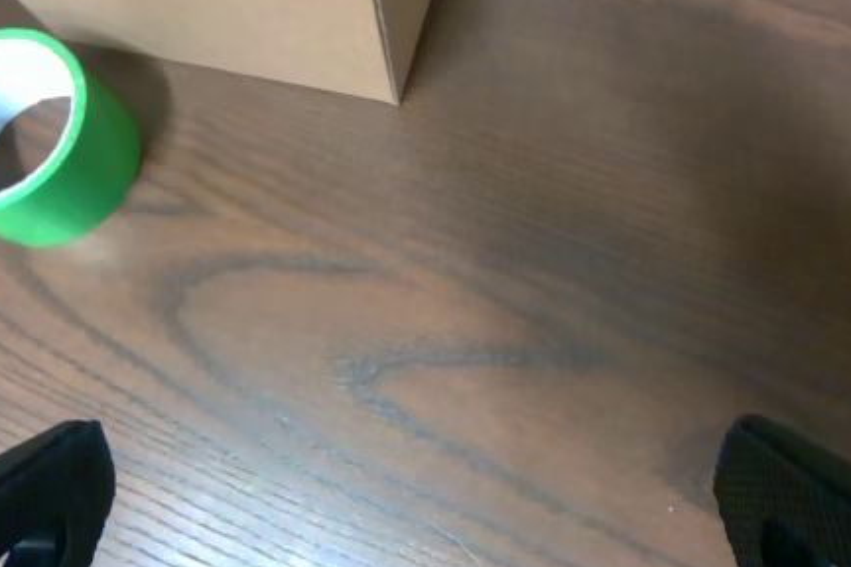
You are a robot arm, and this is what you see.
From the camera, how far is the green roll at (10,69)? In inches, please.
11.9 in
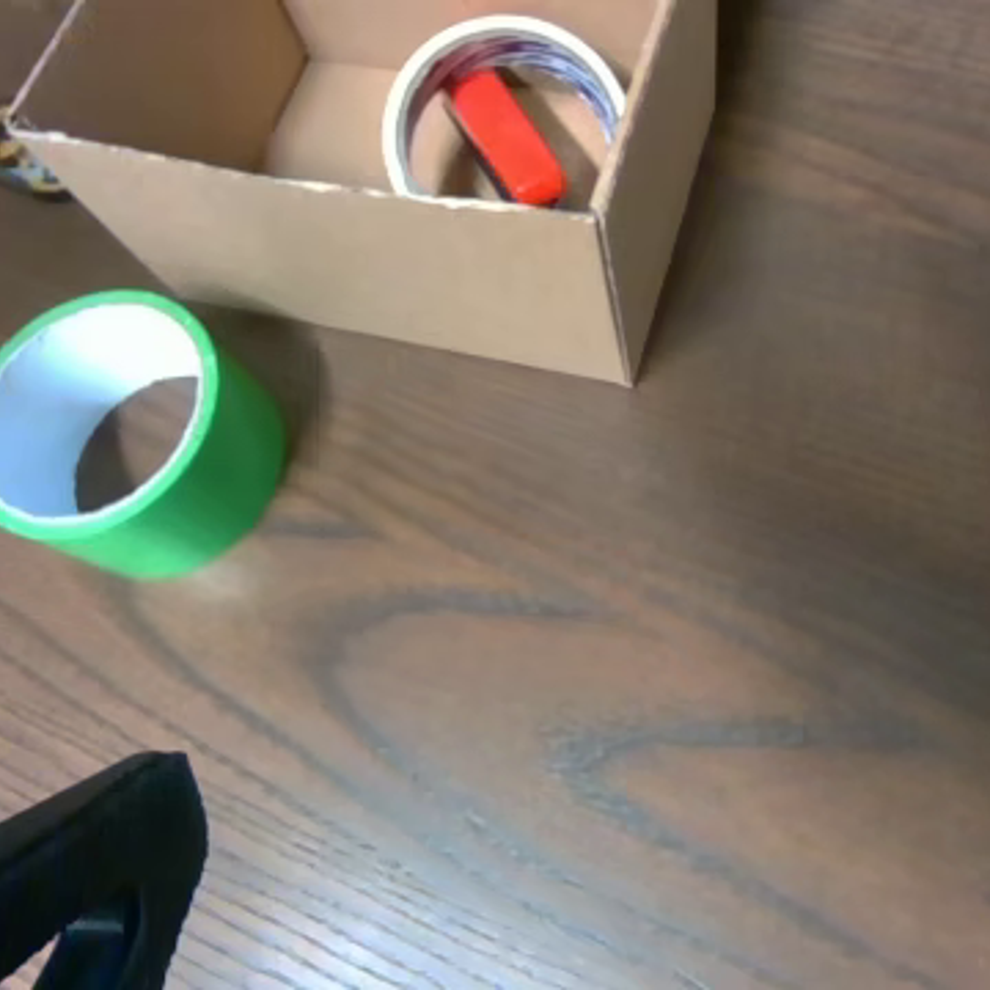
From the camera, how far is the green roll at (116,342)? In inches, please.
12.5 in
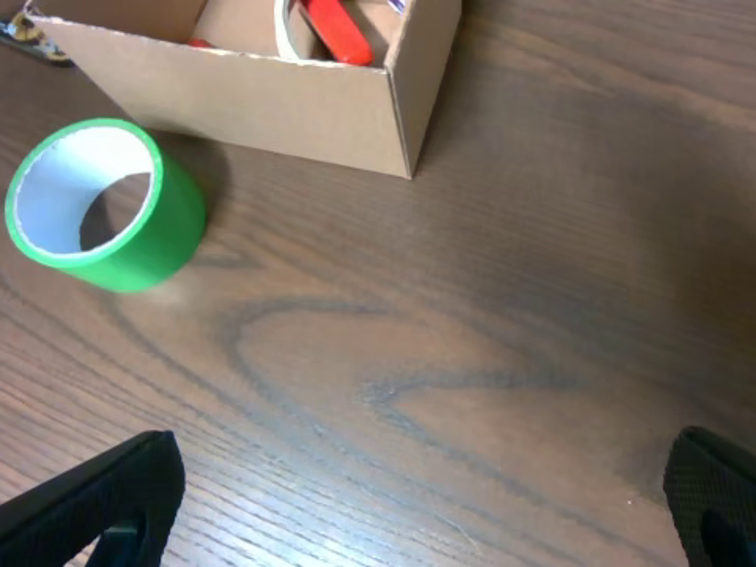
From the camera, how far is the green roll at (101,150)? In inches, please.
11.9 in
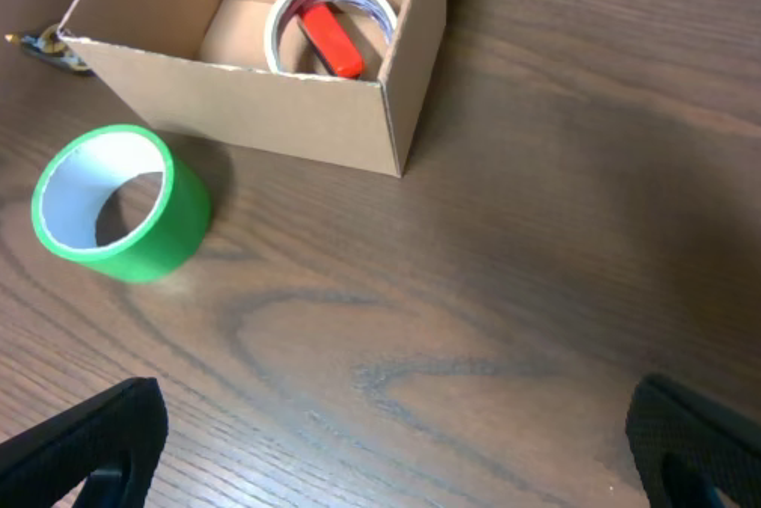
From the camera, how far is the orange-red bar? In inches, please.
12.5 in
